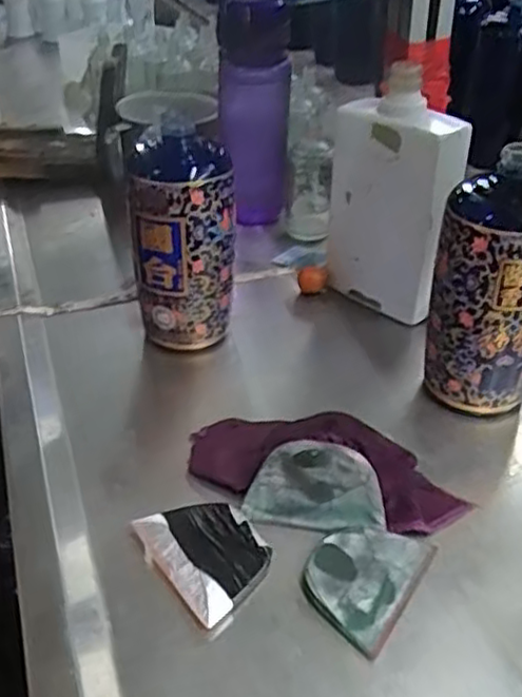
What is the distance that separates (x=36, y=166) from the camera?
35.69 inches

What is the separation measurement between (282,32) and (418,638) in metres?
0.58

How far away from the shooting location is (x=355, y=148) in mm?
608

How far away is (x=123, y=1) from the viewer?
59.04 inches

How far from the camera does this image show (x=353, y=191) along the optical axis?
0.63m

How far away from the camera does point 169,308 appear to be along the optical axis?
1.927 ft

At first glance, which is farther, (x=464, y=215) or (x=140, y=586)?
(x=464, y=215)

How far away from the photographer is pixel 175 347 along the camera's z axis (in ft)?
2.02

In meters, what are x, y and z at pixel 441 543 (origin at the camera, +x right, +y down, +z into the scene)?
(0.109, 0.117, 0.444)

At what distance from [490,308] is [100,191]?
576 millimetres

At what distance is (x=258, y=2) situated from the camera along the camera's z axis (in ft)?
2.35

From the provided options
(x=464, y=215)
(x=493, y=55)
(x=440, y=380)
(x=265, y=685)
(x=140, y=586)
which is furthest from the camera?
(x=493, y=55)

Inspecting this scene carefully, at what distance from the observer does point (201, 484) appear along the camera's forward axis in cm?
48.2

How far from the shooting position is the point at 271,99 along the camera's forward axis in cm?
74.8

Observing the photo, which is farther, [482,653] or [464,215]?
[464,215]

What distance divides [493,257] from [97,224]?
0.49 metres

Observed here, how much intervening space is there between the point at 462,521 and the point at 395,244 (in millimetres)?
259

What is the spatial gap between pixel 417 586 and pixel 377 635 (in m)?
0.04

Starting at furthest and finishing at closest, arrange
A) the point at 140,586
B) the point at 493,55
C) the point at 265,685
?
the point at 493,55 → the point at 140,586 → the point at 265,685

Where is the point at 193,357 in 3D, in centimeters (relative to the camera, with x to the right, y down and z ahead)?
(-5.7, 0.8, 61.4)

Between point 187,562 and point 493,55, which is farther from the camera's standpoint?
point 493,55

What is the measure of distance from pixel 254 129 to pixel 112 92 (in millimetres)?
177

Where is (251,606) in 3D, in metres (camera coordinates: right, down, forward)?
(-0.005, 0.143, 0.406)
